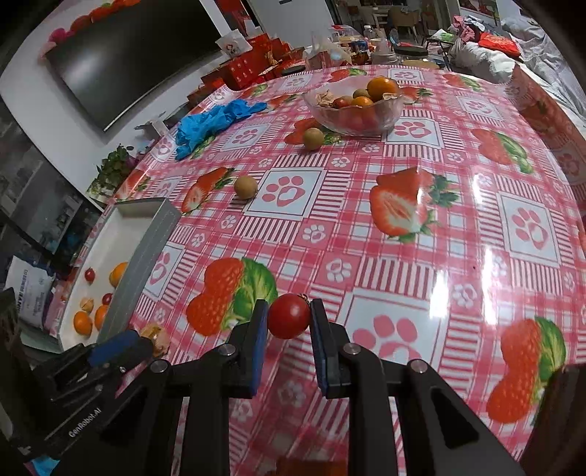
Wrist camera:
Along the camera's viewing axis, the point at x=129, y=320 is 8.4 in out.
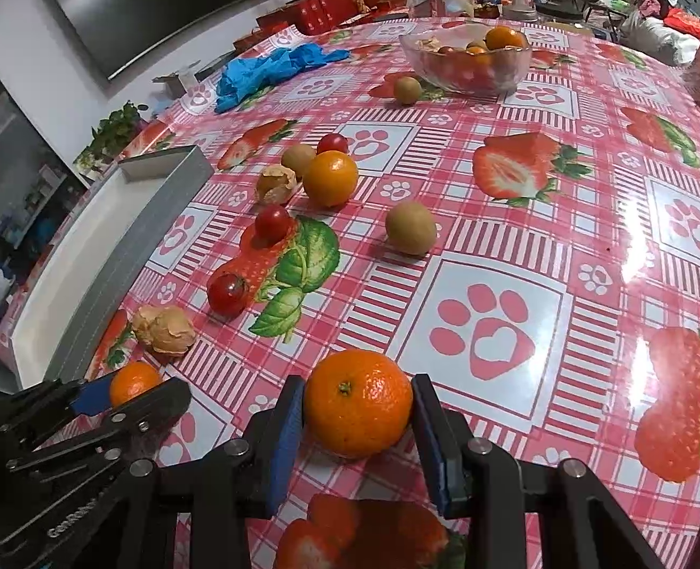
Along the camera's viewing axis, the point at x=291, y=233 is 8.1 in out.
